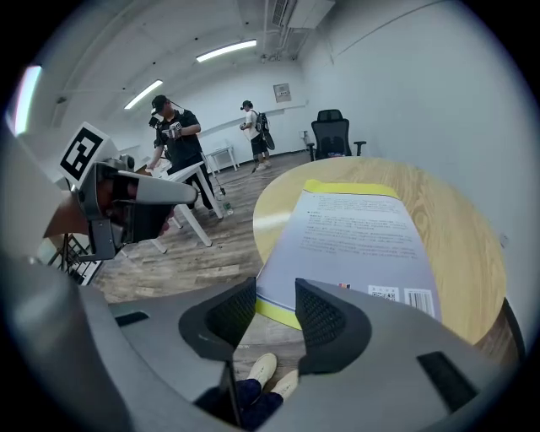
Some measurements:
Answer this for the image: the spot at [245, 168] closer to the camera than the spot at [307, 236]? no
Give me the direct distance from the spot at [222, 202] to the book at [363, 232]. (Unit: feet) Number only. 7.2
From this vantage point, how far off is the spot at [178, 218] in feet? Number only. 6.8
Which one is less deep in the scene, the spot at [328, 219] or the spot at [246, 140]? spot at [328, 219]
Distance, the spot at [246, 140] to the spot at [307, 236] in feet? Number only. 14.5
